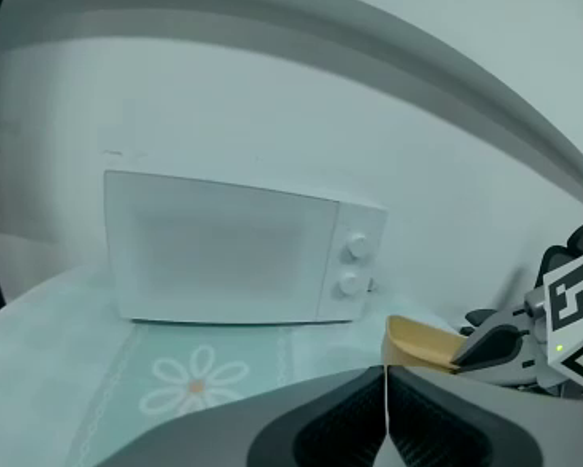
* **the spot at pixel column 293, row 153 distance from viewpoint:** 71 cm
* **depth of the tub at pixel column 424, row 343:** 37 cm
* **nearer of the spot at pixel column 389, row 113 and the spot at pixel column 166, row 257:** The spot at pixel column 166, row 257
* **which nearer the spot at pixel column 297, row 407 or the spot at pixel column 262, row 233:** The spot at pixel column 297, row 407
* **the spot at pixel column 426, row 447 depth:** 6 cm
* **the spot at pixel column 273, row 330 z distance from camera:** 44 cm
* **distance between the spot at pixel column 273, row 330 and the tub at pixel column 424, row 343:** 29 cm
